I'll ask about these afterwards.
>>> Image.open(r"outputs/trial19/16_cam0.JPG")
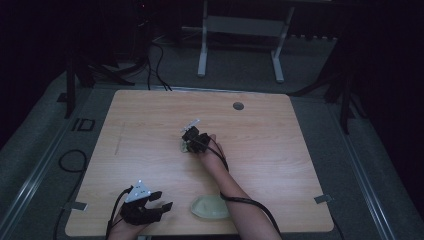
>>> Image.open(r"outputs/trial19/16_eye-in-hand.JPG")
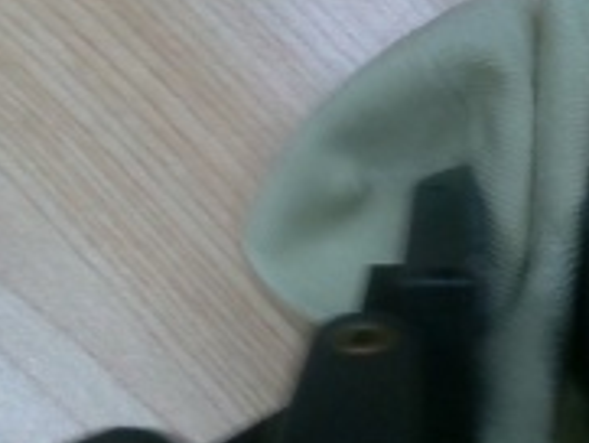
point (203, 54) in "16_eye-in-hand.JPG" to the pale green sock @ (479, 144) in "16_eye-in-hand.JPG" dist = 5.3 cm.
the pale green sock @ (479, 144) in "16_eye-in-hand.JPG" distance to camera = 9.6 cm.
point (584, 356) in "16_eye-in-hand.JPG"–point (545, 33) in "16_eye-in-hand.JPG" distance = 4.5 cm.
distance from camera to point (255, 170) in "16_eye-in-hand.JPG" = 11.3 cm.
